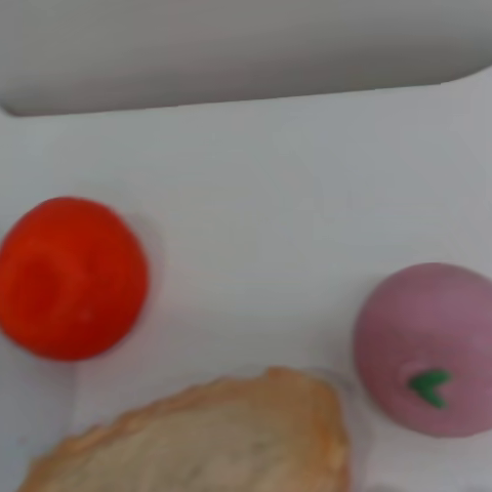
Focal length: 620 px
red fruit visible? Yep
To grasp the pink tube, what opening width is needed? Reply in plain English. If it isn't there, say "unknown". unknown
